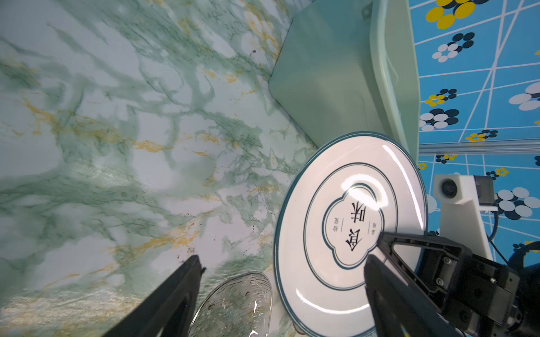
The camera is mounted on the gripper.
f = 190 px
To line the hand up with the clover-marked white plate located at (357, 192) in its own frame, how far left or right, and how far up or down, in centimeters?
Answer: right 7.4 cm and down 2.2 cm
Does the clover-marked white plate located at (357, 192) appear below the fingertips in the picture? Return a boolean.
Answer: false
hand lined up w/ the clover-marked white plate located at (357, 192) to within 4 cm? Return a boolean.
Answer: false
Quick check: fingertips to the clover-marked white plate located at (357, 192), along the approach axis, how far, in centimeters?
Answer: 8.4 cm
